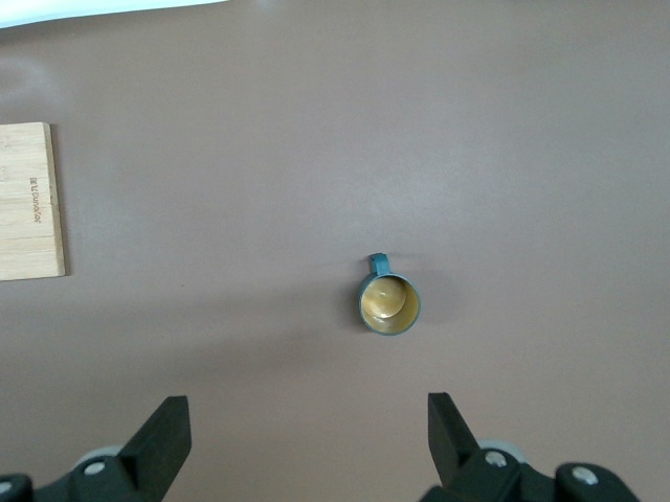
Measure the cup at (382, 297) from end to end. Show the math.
Real size: about 9.2 cm
Edge pixels: (365, 279), (409, 326)
Size in pixels = sqrt((409 - 365)^2 + (326 - 279)^2) = 64 px
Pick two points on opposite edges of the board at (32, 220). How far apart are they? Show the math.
Real size: about 23.8 cm
Edge pixels: (32, 122), (32, 277)
Size in pixels = 277 - 122 = 155 px
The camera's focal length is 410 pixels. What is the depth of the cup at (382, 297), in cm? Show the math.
Depth = focal length * real size / size in pixels = 410 * 9.2 / 64 = 58.9 cm
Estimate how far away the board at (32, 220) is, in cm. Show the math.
Depth = focal length * real size / size in pixels = 410 * 23.8 / 155 = 63.0 cm
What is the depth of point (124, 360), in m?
0.64
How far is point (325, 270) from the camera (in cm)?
62.7
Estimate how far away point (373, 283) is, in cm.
61.9
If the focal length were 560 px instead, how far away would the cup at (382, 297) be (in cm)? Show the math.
Depth = focal length * real size / size in pixels = 560 * 9.2 / 64 = 80.5 cm
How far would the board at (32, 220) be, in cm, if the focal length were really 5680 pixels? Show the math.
Depth = focal length * real size / size in pixels = 5680 * 23.8 / 155 = 872.2 cm
